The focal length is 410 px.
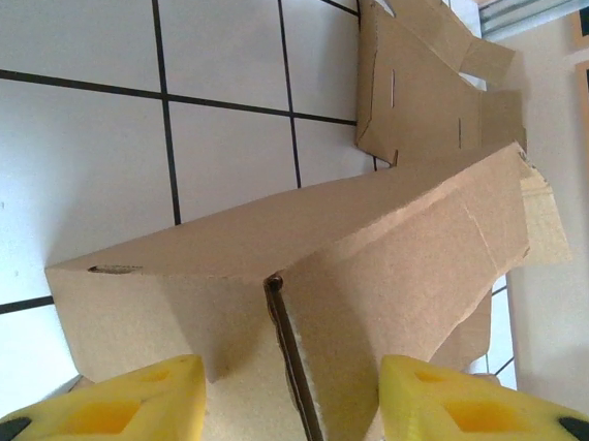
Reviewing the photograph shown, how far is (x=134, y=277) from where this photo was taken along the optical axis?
0.112 m

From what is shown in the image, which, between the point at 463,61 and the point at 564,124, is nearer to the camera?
the point at 463,61

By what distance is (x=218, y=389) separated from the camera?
0.313 ft

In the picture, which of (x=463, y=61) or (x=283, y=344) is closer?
(x=283, y=344)

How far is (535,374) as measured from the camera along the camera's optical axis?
1.933 ft

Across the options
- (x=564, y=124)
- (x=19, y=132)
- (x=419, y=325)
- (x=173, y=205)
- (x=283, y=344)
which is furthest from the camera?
(x=564, y=124)

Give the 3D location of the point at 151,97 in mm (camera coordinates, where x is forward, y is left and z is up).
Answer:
(220, 78, 67)

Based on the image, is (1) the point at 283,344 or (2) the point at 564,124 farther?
(2) the point at 564,124

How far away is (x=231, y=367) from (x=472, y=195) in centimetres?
11.1

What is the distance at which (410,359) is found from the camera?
0.283ft

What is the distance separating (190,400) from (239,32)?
0.807ft

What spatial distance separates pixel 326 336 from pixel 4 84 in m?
0.179

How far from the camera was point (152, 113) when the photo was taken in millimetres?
220

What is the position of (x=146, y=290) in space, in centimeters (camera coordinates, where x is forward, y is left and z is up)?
(10.9, 4.0, -1.9)

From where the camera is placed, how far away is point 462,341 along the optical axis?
0.452m

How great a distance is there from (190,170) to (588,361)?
0.591 m

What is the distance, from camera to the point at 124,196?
206 millimetres

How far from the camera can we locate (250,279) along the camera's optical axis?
0.078 meters

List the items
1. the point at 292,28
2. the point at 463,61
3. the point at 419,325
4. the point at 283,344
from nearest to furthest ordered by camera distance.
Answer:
1. the point at 283,344
2. the point at 419,325
3. the point at 292,28
4. the point at 463,61

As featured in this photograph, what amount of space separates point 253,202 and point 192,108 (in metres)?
0.066

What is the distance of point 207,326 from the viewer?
3.61 inches

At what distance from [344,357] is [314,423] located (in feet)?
0.049

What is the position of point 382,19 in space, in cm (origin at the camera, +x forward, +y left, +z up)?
(38.8, -8.3, 19.0)
